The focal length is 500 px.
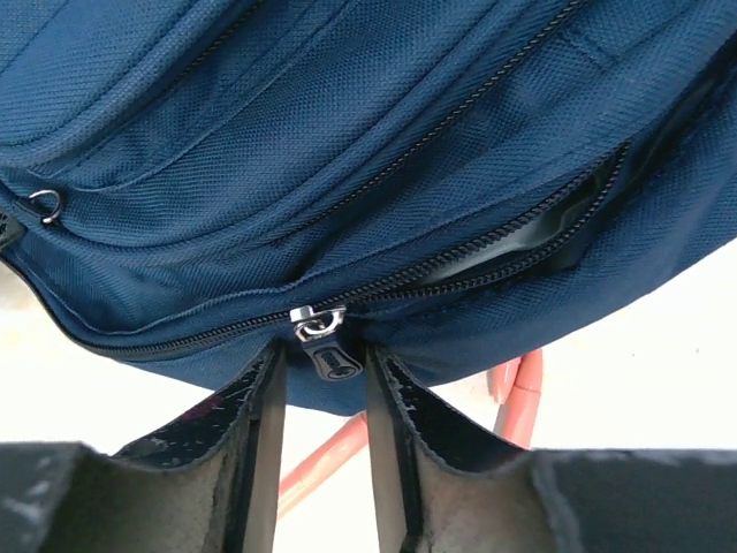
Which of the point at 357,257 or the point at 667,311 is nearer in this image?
the point at 357,257

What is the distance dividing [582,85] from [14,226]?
0.177 meters

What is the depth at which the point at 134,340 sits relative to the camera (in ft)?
0.481

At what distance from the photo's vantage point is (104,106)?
95 mm

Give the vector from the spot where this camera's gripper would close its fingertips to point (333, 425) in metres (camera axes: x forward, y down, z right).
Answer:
(0.062, 0.042, -0.003)

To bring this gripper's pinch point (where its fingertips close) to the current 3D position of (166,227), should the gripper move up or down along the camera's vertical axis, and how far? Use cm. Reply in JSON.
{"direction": "up", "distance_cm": 3.3}

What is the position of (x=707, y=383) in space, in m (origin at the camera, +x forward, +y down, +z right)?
(0.191, 0.040, 0.126)

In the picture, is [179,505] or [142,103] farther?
[142,103]

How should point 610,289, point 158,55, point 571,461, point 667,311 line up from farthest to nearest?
point 667,311 → point 610,289 → point 158,55 → point 571,461

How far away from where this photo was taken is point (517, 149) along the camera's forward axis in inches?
3.76

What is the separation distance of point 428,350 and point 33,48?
4.47 inches

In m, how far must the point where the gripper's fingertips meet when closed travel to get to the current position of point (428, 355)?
0.032

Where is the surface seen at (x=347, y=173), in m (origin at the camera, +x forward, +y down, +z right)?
(0.101, -0.021, -0.004)

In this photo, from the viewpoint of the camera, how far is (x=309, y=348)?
0.399 ft

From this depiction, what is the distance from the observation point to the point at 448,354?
134 mm

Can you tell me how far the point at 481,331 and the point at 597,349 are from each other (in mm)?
93

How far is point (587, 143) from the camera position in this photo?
9.2 cm

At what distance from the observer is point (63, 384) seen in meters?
0.230

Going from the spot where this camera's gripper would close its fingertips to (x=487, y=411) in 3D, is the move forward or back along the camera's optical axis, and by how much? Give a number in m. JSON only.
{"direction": "forward", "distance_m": 0.053}

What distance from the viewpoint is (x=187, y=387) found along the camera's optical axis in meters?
0.220

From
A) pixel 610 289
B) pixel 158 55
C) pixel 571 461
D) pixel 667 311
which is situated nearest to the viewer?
pixel 571 461

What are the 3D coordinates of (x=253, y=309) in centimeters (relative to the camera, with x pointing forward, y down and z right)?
(12.5, 0.8, -2.9)

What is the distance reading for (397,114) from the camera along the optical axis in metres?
0.094

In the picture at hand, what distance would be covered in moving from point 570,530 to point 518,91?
8.4cm

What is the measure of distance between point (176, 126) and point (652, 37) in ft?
0.301

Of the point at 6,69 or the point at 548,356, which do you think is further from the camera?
the point at 548,356

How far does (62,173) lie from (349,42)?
70mm
